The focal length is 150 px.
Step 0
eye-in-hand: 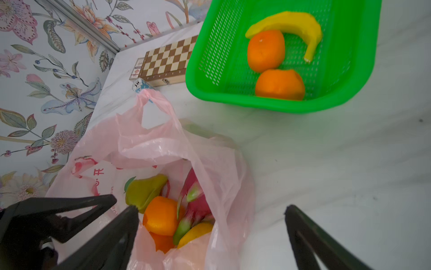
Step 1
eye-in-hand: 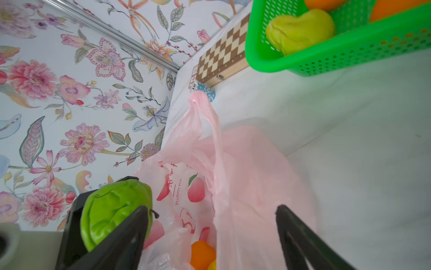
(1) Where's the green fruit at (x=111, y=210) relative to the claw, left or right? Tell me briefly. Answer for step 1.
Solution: left
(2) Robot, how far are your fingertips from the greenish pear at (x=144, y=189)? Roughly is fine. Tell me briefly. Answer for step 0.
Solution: Distance is 10 inches.
